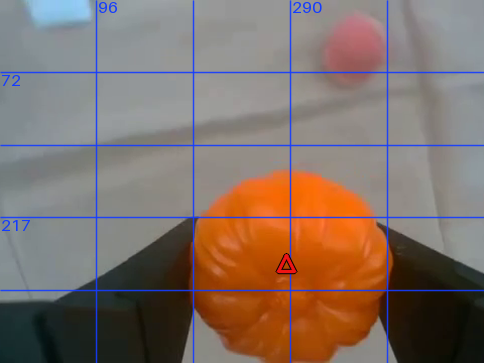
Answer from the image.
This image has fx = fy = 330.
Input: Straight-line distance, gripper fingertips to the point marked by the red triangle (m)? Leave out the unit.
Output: 0.032
